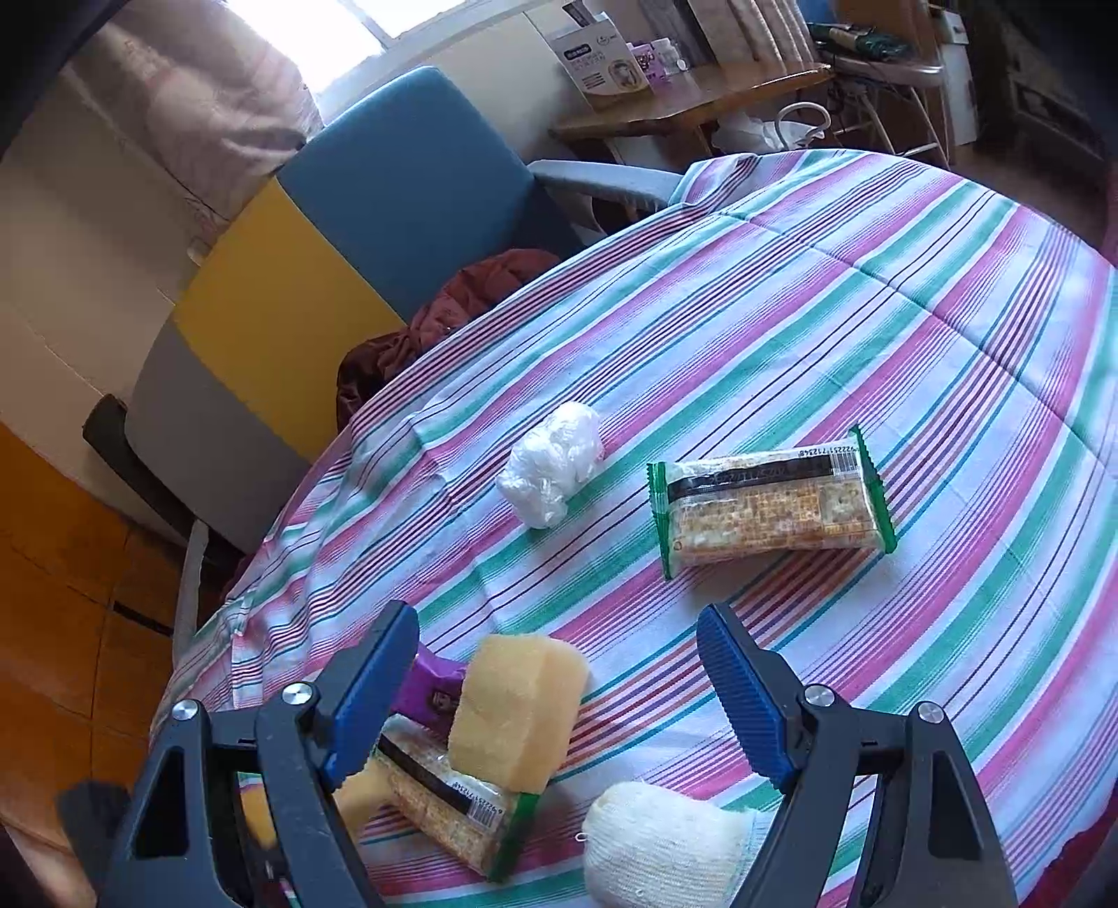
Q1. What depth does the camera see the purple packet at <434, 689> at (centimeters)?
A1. I'd estimate 19.9 centimeters.

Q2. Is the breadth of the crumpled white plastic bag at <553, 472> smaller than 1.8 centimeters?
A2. no

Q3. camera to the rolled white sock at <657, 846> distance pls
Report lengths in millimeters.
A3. The rolled white sock at <657, 846> sits about 105 millimeters away.

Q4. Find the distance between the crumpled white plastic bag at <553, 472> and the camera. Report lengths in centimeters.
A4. Its depth is about 22.8 centimeters.

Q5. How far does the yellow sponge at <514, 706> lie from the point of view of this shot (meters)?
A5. I'd say 0.146 meters.

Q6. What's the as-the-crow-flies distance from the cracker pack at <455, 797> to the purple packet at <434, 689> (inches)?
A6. Roughly 2.3 inches in a straight line.

